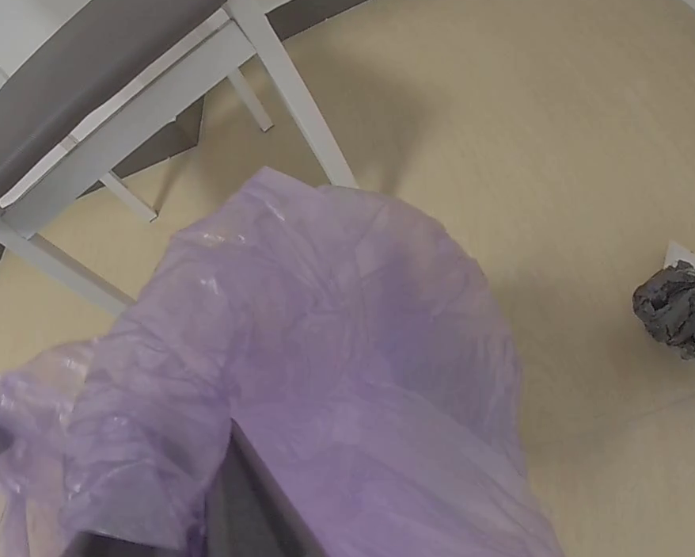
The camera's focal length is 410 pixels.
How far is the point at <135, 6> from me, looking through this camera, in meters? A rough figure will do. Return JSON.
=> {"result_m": 0.31}
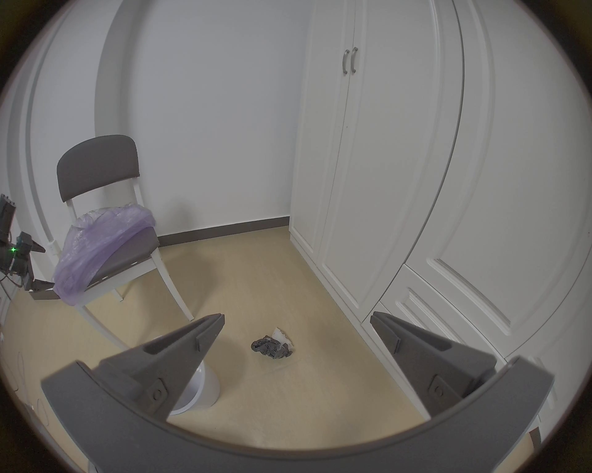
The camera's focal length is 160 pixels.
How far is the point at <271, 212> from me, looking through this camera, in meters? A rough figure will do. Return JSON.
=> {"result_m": 1.29}
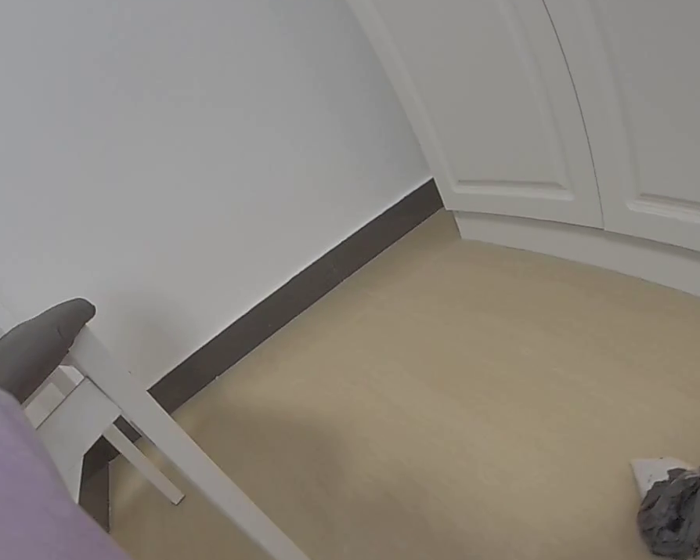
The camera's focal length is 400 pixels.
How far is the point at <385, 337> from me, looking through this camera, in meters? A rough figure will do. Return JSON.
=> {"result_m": 0.83}
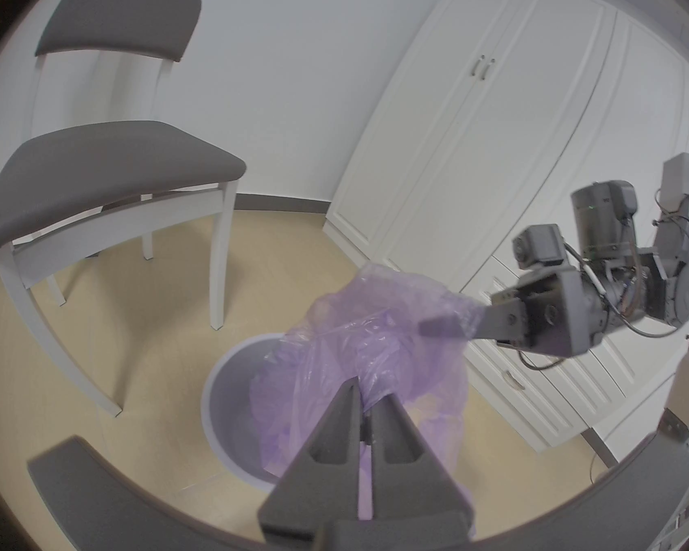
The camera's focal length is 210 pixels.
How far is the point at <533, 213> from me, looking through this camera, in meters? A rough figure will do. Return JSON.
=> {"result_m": 0.50}
